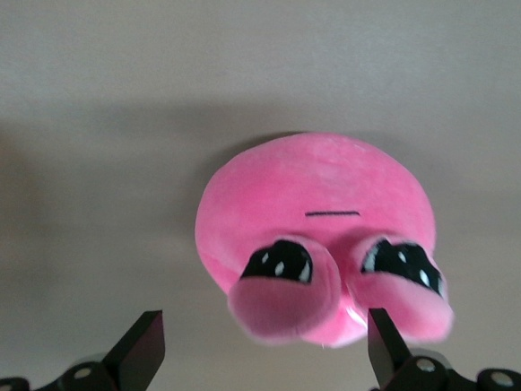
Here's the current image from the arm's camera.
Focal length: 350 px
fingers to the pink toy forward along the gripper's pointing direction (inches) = 2.3
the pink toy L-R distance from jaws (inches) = right 1.1
